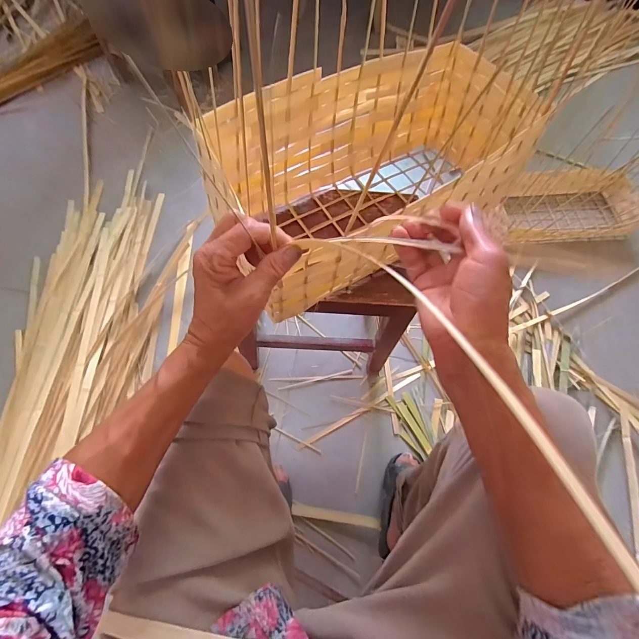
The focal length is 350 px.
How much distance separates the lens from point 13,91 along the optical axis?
1.170 meters

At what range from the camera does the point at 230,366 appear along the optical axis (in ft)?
1.306

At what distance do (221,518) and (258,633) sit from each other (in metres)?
0.097

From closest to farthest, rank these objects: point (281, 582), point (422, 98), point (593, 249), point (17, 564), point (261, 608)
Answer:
point (17, 564), point (261, 608), point (281, 582), point (422, 98), point (593, 249)

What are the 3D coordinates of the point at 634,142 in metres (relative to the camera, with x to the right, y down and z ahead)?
(0.987, -0.554, 1.097)

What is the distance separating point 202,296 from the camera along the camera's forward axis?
312 millimetres

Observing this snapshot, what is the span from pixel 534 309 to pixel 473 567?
0.820 metres

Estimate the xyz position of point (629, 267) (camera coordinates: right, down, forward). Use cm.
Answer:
(93.6, -15.8, 105.7)

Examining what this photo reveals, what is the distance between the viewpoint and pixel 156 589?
303 millimetres

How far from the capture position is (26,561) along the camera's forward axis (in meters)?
0.227

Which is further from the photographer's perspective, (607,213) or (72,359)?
(607,213)

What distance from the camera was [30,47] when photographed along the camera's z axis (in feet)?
4.202

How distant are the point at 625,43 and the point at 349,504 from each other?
2.410 metres

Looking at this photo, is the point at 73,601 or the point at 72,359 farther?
the point at 72,359

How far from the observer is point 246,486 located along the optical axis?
14.04 inches

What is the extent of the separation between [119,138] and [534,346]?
1.387m

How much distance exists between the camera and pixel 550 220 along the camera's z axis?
1023 mm

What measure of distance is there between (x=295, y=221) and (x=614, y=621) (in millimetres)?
532

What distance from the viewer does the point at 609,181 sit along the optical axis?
114.6 cm

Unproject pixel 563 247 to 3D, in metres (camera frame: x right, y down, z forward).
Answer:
(0.742, -0.219, 1.062)

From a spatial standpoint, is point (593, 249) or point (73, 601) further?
point (593, 249)

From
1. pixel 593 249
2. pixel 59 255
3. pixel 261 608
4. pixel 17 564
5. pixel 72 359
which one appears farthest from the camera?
pixel 593 249

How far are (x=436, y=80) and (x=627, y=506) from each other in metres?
0.950
